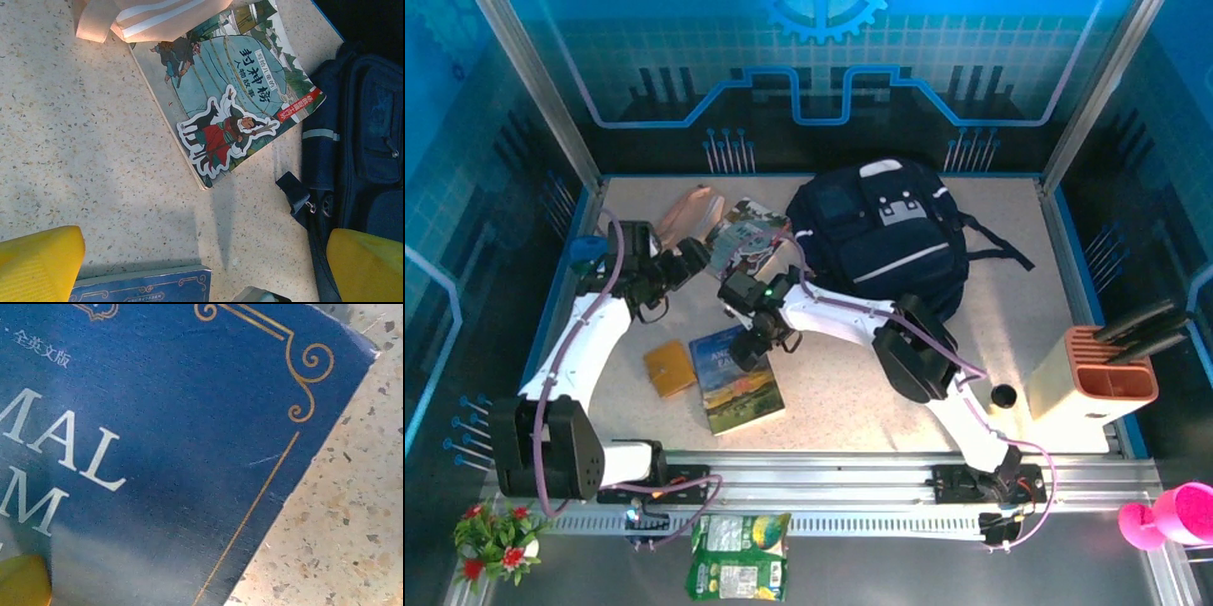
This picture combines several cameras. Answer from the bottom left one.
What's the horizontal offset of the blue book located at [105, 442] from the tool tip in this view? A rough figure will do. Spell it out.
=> One inch to the left.
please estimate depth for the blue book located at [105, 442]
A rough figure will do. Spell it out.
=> Three inches.
